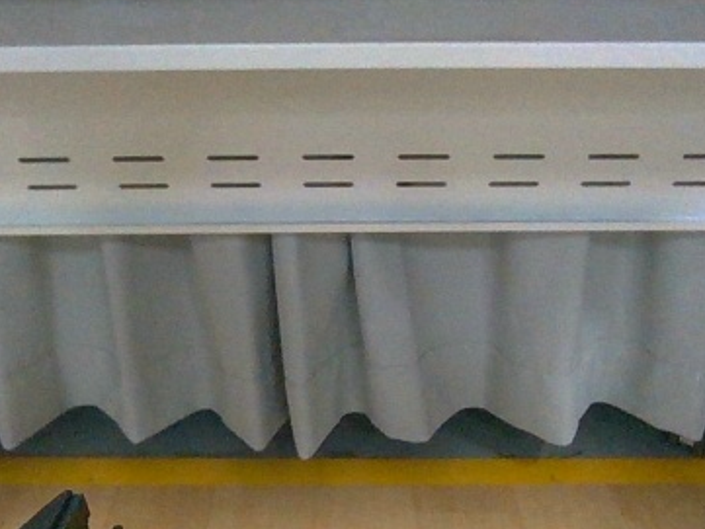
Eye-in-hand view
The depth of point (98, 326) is 900mm.
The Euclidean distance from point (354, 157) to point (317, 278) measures 149mm.
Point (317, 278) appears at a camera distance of 840mm.
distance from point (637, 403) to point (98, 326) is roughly 647mm
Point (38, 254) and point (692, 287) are 724mm apart.
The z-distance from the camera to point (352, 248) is 843mm.
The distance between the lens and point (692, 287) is 866mm.
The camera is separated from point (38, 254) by 857mm.
